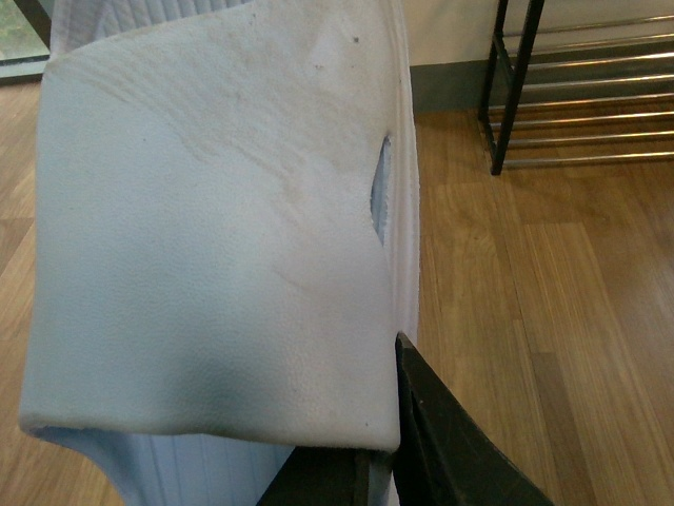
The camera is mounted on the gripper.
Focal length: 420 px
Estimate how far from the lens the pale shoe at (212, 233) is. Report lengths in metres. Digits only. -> 0.066
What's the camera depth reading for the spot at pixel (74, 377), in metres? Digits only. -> 0.066
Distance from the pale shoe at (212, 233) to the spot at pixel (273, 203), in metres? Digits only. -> 0.011
